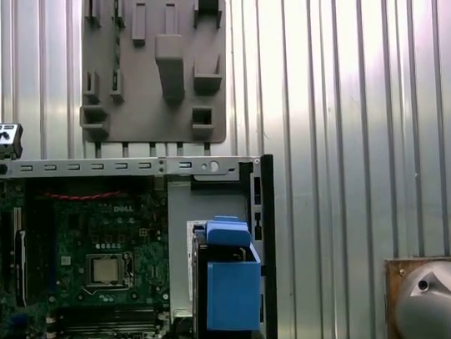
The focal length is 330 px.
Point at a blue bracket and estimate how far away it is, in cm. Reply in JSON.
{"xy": [234, 281], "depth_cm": 11.9}
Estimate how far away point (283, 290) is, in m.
0.483
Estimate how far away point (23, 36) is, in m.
0.479
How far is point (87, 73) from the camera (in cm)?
45.0
